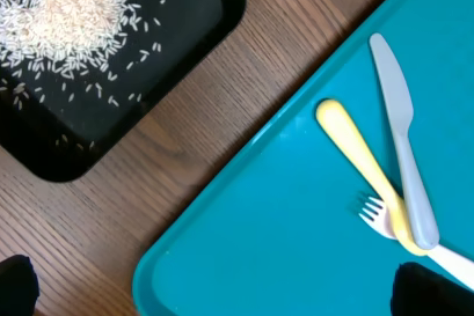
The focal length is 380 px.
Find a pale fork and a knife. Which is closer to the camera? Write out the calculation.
Pale fork: at (471, 273), depth ≈ 33.5 cm
Knife: at (395, 92), depth ≈ 29.7 cm
Depths: 29.7 < 33.5
Closer to the camera: knife
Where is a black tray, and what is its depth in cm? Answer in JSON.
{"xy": [58, 134], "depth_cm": 28.2}
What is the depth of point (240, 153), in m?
0.287
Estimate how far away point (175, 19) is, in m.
0.274
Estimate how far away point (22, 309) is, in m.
0.090
